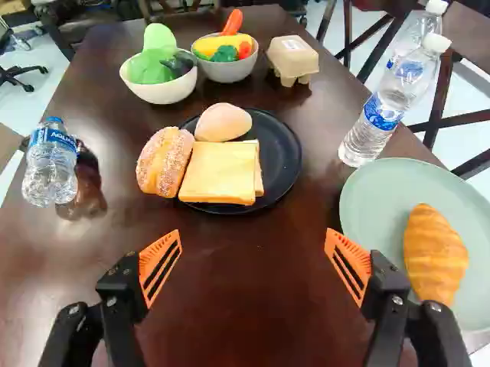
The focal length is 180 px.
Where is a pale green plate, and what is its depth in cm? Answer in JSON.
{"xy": [373, 201], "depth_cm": 28.8}
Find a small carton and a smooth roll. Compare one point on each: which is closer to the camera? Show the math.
Small carton: at (292, 57), depth ≈ 41.4 cm
Smooth roll: at (223, 121), depth ≈ 32.5 cm
Compare the depths: 32.5 < 41.4
Answer: smooth roll
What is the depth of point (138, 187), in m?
0.310
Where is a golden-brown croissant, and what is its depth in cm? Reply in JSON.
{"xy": [436, 254], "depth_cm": 21.4}
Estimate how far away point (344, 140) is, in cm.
33.5
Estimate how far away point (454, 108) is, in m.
1.578
